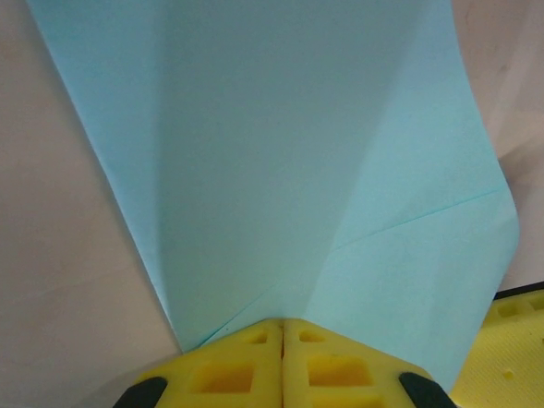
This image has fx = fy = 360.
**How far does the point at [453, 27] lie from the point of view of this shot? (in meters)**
Approximately 0.102 m.

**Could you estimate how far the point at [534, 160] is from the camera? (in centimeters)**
I'd estimate 15.7 cm.

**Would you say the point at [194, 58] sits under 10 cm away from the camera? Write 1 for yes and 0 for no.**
1

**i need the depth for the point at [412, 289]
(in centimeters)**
Estimated at 12.3 cm.

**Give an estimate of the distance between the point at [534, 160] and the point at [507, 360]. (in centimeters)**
Roughly 8.7 cm.

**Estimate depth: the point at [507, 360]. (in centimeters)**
Roughly 12.5 cm from the viewpoint.

